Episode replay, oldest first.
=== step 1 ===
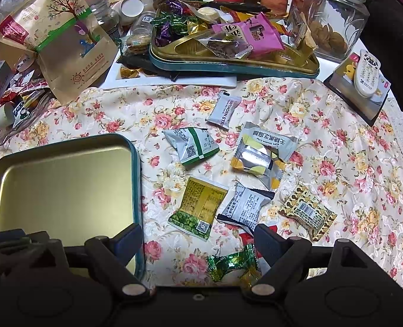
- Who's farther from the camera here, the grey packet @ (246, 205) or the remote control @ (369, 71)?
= remote control
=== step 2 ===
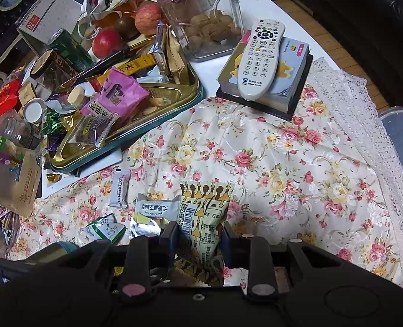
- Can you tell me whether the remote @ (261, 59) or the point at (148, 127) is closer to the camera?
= remote @ (261, 59)
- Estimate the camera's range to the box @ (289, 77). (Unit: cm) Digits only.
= 27.4
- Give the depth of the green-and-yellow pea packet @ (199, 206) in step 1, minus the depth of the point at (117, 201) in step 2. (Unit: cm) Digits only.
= -6.4
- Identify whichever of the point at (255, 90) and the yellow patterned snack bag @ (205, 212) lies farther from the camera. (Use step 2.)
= point at (255, 90)
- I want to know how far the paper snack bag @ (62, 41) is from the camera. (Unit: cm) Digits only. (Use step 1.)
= 27.4
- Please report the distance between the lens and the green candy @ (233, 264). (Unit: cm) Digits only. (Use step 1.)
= 22.8
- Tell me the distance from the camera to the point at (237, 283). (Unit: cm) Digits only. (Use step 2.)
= 24.6
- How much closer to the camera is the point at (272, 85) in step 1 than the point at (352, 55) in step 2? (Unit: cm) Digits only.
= 28.7
